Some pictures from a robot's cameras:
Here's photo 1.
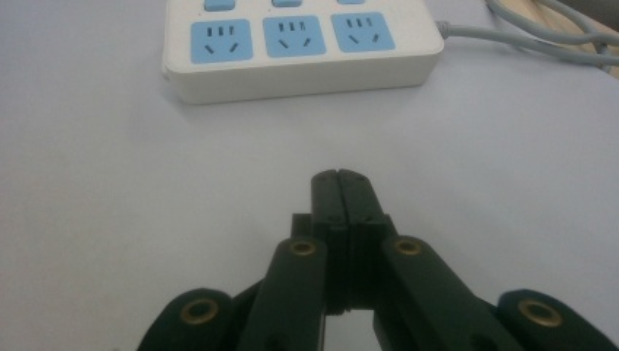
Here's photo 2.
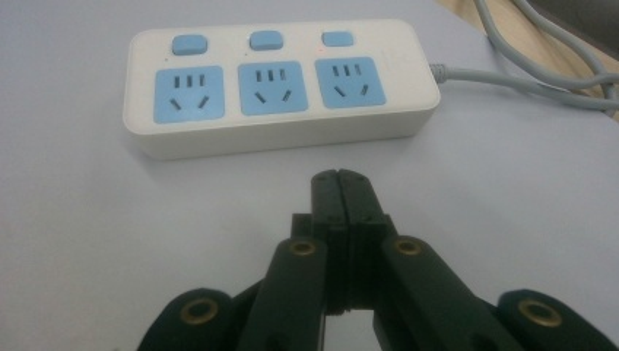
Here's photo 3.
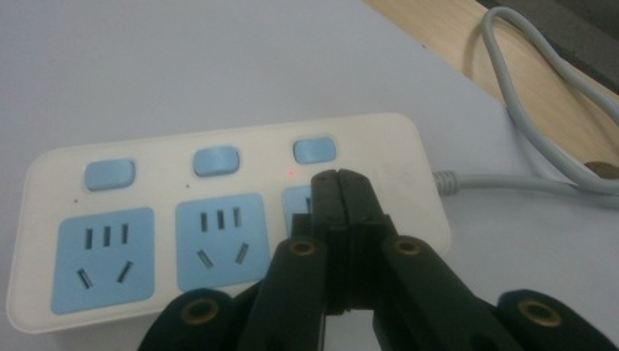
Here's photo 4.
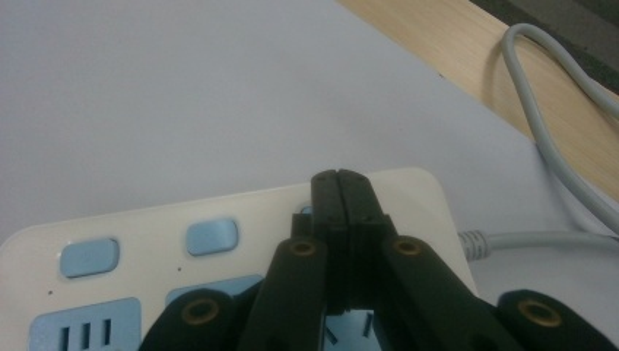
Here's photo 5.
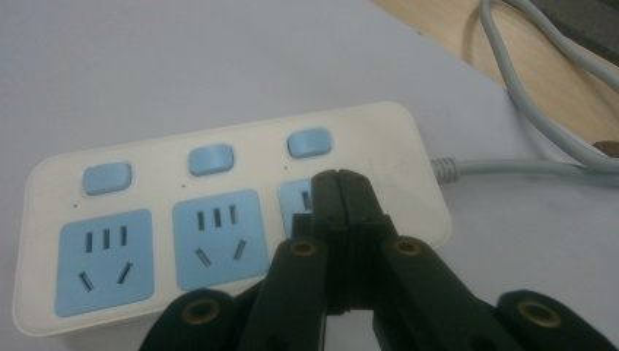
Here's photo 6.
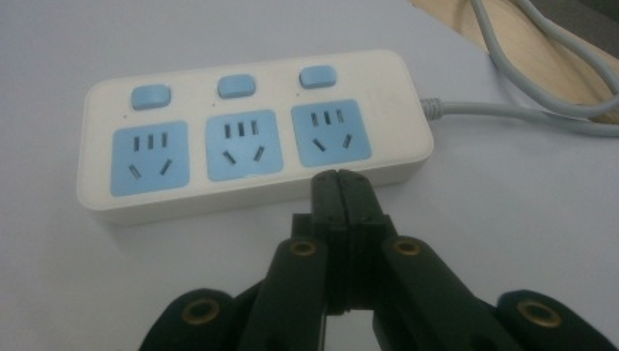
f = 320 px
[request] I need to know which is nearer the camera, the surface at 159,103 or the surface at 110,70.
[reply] The surface at 159,103
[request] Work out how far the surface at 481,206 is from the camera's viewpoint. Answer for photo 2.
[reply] ~18.4 cm
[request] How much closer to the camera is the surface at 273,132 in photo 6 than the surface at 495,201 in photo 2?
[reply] 3.3 cm
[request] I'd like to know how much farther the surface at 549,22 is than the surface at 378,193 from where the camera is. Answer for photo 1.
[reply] ~11.6 cm
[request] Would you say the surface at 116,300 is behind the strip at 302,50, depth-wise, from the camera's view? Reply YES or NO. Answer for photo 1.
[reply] NO
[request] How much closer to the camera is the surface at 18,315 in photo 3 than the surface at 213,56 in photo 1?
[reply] 6.9 cm
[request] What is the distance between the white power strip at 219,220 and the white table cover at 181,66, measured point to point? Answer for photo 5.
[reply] ~11.2 cm
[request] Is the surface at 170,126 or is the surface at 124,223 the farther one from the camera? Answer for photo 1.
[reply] The surface at 170,126
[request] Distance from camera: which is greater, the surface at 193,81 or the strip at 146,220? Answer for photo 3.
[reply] The surface at 193,81
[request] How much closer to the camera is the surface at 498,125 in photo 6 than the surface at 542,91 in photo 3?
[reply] 3.6 cm
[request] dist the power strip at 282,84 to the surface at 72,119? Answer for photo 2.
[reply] ~12.5 cm
